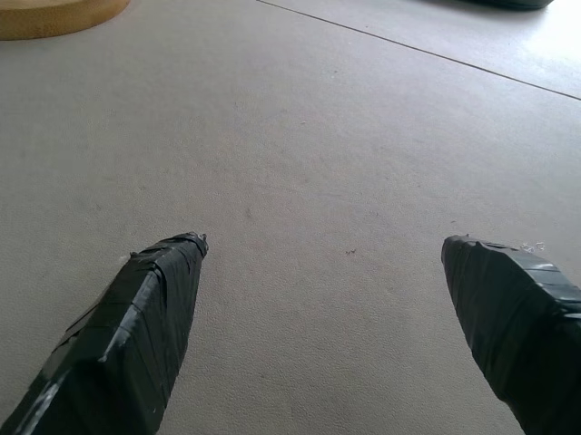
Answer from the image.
<question>Is point (363, 255) at less than 7 cm from the camera? Reply YES or NO.</question>
<answer>NO</answer>
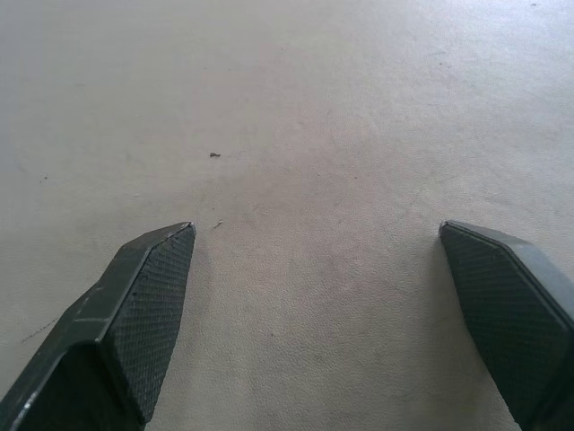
<question>Is point (503, 162) at less than 6 cm from the camera? Reply YES or NO.</question>
<answer>NO</answer>
